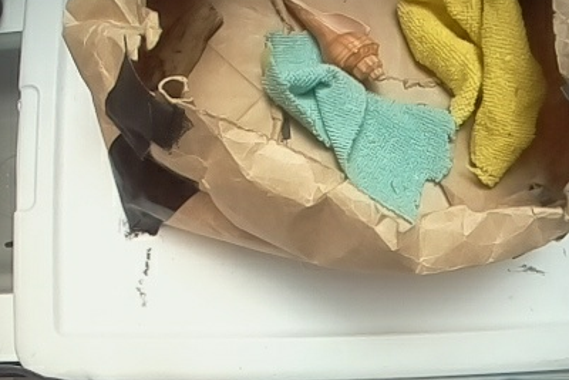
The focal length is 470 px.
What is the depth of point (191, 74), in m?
0.316
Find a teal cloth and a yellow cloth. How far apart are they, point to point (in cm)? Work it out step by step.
Teal cloth: at (370, 125), depth ~ 30.2 cm
Yellow cloth: at (478, 53), depth ~ 28.2 cm
Difference in the image plane ~ 7.6 cm
Depth difference = 30.2 - 28.2 = 2.0 cm
Distance = sqrt(difference in the image plane**2 + depth difference**2) = sqrt(7.6**2 + 2.0**2) = 7.9 cm
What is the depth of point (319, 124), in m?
0.298
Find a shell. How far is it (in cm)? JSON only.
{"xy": [343, 40], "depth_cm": 28.8}
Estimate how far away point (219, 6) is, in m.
0.318
